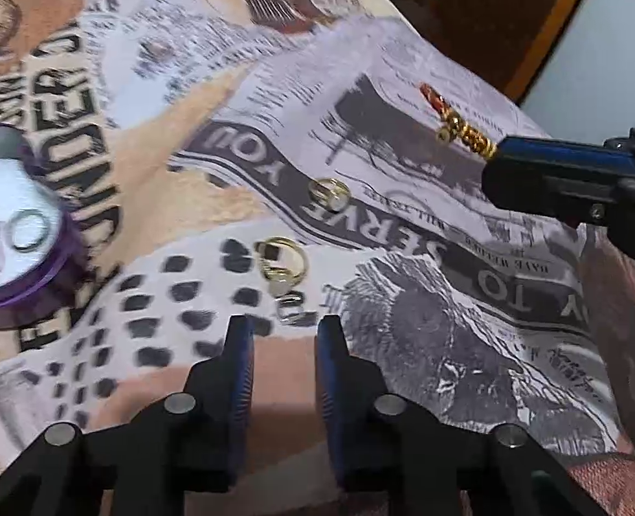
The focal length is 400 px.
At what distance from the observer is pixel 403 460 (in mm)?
65

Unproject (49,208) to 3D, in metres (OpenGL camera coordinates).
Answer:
(-0.118, 0.020, -0.146)

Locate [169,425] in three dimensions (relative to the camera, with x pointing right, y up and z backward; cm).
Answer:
(-2.9, -3.4, -7.1)

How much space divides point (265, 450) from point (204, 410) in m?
0.04

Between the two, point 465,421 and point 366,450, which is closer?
point 366,450

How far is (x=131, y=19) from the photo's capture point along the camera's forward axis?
263 mm

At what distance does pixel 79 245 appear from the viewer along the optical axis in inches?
6.11

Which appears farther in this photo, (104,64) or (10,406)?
(104,64)

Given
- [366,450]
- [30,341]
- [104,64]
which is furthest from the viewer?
[104,64]

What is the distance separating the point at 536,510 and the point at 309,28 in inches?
13.86

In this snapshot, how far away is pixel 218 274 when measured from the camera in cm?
13.9

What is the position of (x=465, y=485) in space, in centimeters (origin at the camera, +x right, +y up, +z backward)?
(3.1, -4.7, -6.8)

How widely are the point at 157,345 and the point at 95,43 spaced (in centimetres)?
25.2

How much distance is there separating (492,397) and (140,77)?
25.9 cm

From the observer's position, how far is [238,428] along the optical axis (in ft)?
0.26

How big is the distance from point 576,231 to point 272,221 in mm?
182

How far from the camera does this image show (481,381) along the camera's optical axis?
5.00 inches

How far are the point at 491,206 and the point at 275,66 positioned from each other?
0.15m

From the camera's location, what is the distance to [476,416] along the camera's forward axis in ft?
0.38

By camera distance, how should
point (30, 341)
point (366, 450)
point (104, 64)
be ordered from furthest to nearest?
point (104, 64), point (30, 341), point (366, 450)

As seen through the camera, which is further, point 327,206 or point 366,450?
point 327,206

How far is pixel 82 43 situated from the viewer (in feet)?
0.75

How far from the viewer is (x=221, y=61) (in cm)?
21.5
